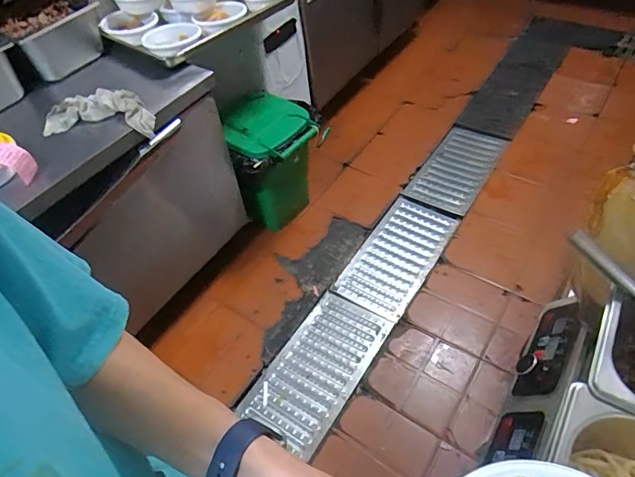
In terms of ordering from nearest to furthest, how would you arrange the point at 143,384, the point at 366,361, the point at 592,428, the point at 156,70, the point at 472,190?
the point at 143,384 → the point at 592,428 → the point at 156,70 → the point at 366,361 → the point at 472,190

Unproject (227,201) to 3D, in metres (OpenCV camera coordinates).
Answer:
(-0.370, -0.151, 1.840)

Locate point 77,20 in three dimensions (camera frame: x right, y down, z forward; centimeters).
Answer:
(-75.0, -67.9, 139.6)

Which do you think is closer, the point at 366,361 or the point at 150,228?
the point at 366,361

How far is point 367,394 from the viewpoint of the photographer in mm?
1490

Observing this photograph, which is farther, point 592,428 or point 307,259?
point 307,259

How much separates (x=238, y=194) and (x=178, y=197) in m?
0.312

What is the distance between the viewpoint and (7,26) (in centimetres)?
127.3

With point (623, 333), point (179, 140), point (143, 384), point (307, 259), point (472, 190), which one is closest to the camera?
point (143, 384)

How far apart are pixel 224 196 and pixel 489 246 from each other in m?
1.159

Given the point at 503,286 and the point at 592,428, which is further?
the point at 503,286

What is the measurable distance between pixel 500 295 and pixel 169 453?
1.606 metres

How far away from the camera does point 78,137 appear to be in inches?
47.06

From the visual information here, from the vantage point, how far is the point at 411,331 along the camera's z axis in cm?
162.7

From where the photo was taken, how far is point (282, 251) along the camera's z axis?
199.7cm

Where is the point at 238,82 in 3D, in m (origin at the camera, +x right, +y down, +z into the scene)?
(-0.336, -0.661, 1.895)

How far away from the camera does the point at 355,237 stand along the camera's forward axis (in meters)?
2.026

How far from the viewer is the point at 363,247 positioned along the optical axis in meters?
1.989

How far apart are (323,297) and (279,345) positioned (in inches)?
10.48

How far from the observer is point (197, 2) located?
4.930ft

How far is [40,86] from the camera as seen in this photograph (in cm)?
130.2

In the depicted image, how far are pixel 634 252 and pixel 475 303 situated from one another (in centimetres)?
120.8

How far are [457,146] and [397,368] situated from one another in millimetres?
1382
